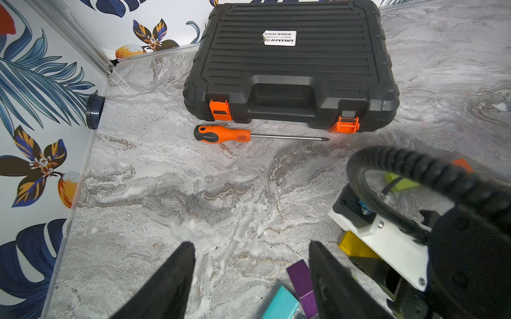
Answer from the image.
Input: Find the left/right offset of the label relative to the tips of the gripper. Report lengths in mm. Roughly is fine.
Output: It comes to 56 mm right.
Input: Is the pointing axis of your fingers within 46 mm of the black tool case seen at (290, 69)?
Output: no
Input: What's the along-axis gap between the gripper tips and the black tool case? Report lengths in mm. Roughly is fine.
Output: 285 mm from the fingertips.
